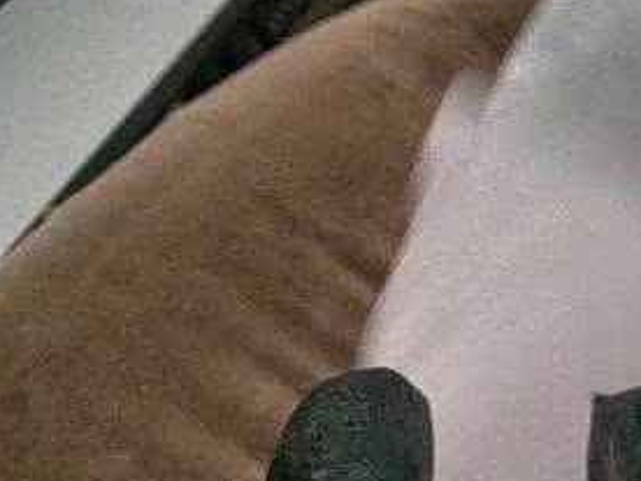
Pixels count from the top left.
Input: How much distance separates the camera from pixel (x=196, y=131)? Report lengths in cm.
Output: 55.5
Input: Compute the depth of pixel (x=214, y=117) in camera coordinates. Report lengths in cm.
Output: 55.8
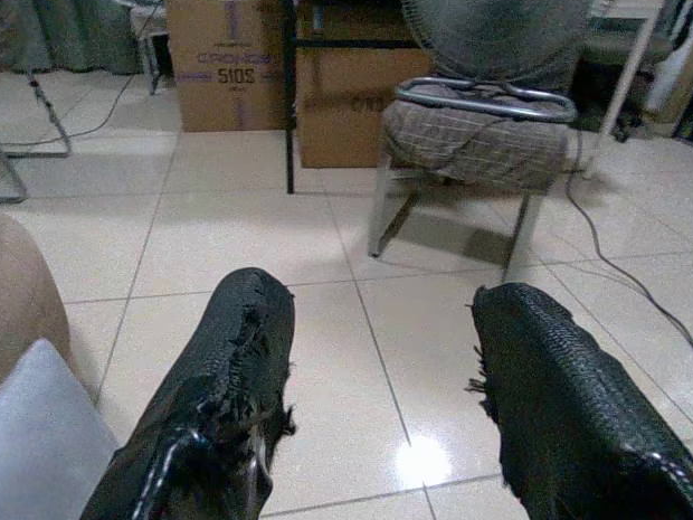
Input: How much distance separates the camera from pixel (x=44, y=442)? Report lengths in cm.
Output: 41.9
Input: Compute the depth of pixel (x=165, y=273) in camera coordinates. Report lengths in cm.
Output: 115.9
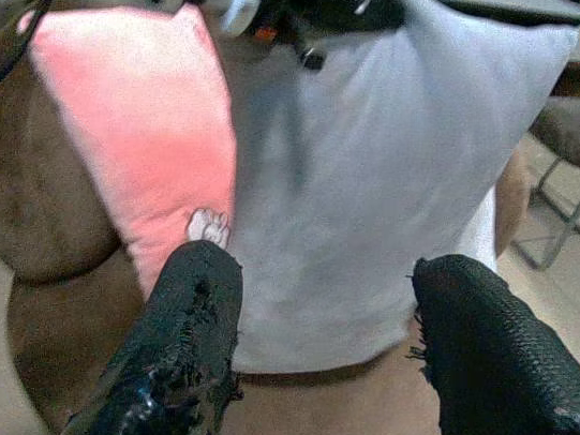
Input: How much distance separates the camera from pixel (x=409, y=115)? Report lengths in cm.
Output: 37.7
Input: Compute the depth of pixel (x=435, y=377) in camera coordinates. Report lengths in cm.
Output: 8.9
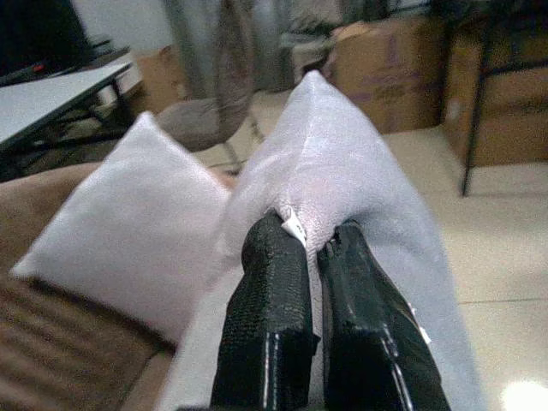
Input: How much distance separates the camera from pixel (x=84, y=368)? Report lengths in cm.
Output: 49.9
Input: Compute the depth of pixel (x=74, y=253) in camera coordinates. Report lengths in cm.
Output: 44.9
